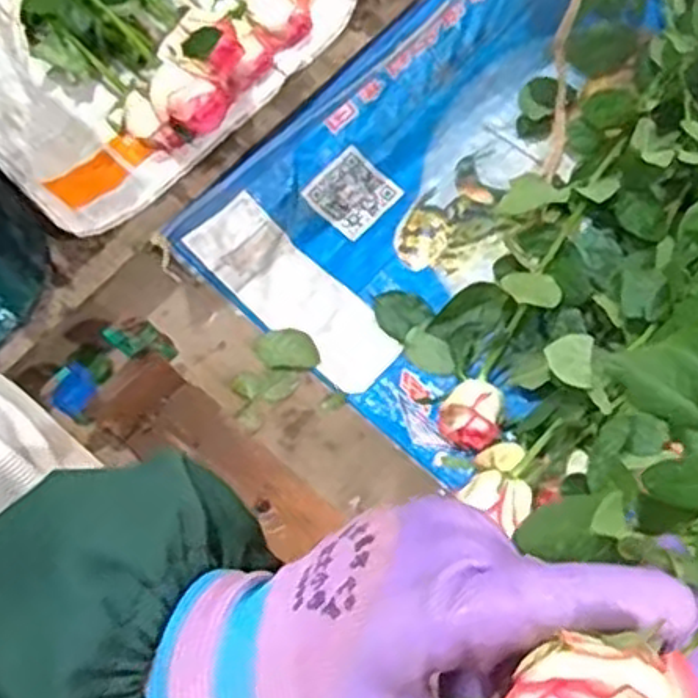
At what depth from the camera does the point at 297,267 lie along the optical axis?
0.912 metres

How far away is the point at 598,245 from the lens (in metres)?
0.881

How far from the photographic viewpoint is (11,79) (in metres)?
0.693

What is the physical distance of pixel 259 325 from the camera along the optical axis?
900 mm

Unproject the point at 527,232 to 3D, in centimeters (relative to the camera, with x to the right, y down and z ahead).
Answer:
(18.2, -11.4, 89.0)

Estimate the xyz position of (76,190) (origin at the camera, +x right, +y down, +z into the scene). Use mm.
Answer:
(-239, -140, 867)

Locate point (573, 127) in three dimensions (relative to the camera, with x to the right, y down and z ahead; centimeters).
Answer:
(23.0, -22.2, 90.4)

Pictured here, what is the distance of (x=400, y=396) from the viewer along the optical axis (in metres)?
0.843

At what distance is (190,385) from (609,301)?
392 millimetres

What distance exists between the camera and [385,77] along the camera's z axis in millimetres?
946

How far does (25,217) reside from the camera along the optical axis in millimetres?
768

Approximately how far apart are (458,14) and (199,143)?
30.5 cm

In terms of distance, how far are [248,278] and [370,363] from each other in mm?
152

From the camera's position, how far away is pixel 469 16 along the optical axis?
96.0cm

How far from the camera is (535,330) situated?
2.740 feet

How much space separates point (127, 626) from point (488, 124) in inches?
30.35
